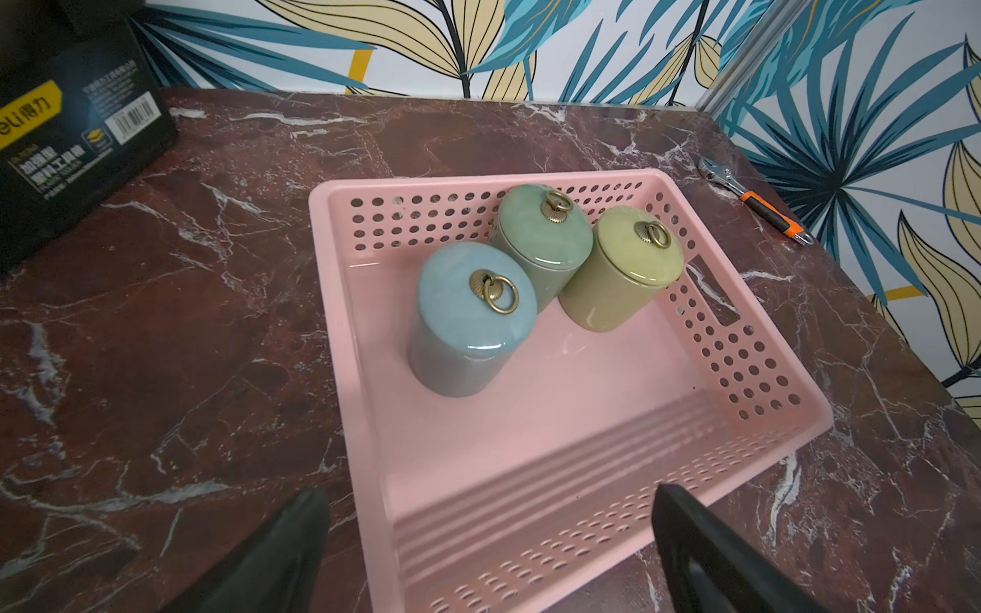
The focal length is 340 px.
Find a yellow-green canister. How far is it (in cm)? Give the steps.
Pixel: (635, 262)
Opposite edges: (593, 246), (648, 302)
Size in pixels = √((648 - 593)² + (302 - 246)²) = 78 px
True size ≈ 6.5 cm
Depth = focal length × true size / size in pixels = 340 × 6.5 / 78 = 28.3 cm
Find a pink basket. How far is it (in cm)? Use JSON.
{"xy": [506, 484], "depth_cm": 25.3}
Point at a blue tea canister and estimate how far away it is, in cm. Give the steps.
Pixel: (475, 297)
Opposite edges: (418, 313), (531, 329)
Size in pixels = √((531 - 418)² + (329 - 313)²) = 114 px
True size ≈ 7.0 cm
Depth = focal length × true size / size in pixels = 340 × 7.0 / 114 = 20.9 cm
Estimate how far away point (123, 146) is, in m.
0.266
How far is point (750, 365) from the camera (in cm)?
30.6
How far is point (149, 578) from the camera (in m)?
0.184
